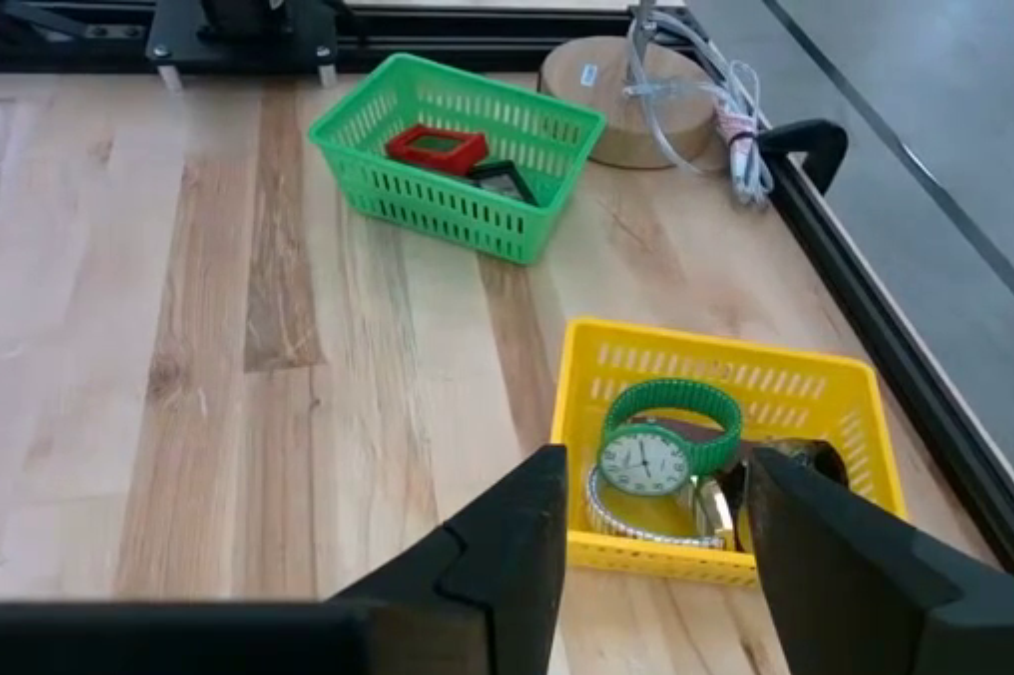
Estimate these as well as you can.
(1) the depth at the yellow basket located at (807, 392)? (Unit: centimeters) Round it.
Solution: 33cm
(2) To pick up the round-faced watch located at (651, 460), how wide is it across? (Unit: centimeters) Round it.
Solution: 6cm
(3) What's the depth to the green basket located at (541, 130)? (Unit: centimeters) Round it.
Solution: 44cm
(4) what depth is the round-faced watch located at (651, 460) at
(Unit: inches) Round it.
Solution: 11in
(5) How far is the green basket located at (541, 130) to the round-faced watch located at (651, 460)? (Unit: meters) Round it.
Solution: 0.26m
